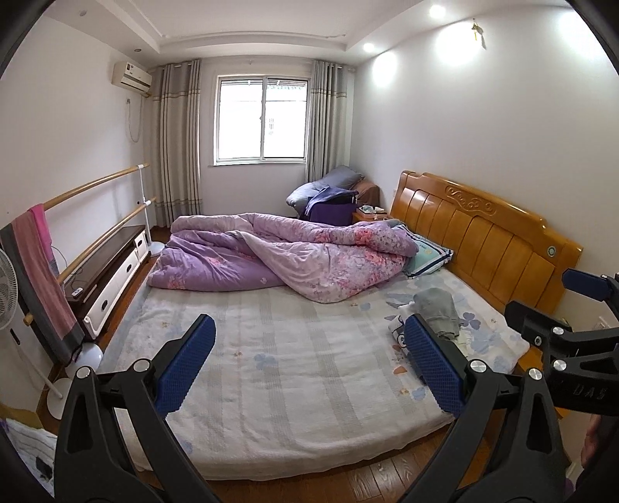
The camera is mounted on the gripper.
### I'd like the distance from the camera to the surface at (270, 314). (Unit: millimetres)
1100 mm.

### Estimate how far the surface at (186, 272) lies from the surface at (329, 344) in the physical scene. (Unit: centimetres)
87 cm.

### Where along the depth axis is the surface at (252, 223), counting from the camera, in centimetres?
181 cm.

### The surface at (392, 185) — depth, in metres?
2.50 m.

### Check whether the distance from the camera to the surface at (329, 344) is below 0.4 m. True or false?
False.

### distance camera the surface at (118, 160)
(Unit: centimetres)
193 cm.

